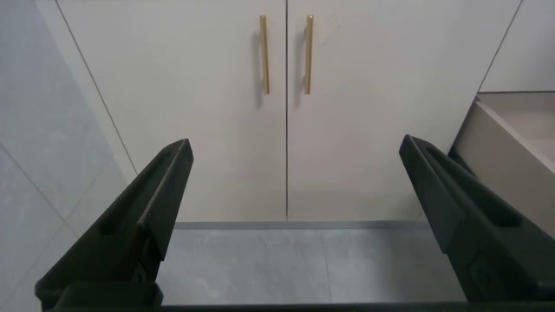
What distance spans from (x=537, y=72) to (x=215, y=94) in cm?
68.4

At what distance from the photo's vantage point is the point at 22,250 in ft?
1.545

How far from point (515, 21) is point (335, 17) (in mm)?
338

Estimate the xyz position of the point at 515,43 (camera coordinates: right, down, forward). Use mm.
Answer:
(468, -231, 539)

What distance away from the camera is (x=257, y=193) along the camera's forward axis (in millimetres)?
824

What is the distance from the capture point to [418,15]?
50.7 cm

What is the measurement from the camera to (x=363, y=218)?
35.31 inches

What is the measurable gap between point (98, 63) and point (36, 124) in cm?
16.4

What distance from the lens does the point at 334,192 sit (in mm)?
821

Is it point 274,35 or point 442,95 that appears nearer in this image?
point 274,35

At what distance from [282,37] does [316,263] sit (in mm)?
691

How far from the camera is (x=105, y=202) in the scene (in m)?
0.683

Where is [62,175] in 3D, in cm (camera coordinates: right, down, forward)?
(-42.9, 2.8, 55.5)

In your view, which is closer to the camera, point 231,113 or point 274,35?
point 274,35

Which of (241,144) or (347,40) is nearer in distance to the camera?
(347,40)

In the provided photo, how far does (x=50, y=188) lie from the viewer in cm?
52.6

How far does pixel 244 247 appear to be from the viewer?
0.961 meters
